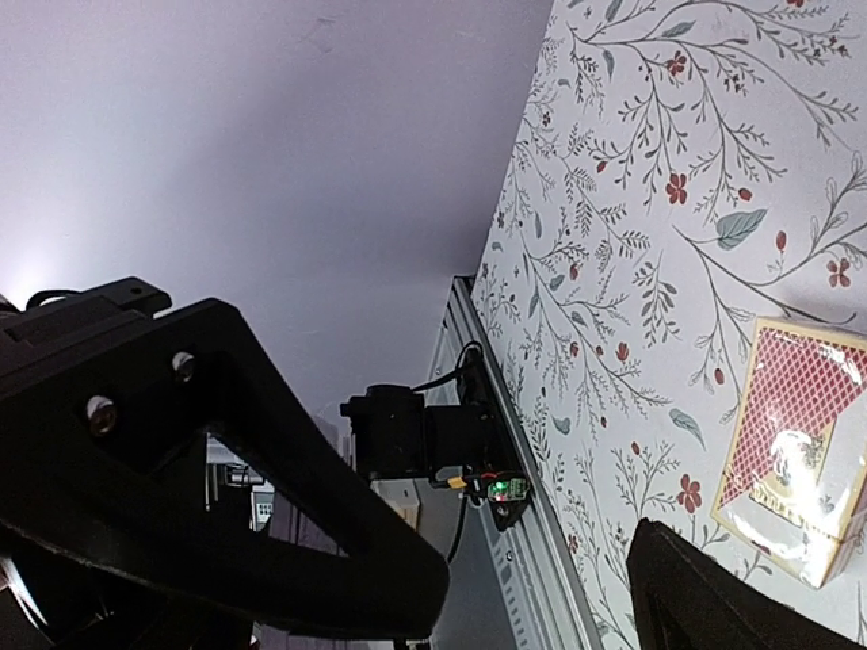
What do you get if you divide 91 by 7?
Dividing 91 by 7 gives 13.
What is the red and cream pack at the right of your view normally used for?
Playing card games
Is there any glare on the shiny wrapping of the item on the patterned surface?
Yes, bright glare spots
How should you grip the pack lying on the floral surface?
Grip it gently by its opposite sides so the carton isn't crushed and the glossy wrap doesn't slip.
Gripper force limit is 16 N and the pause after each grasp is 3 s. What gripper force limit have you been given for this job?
16 N
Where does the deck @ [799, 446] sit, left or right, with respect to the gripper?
right
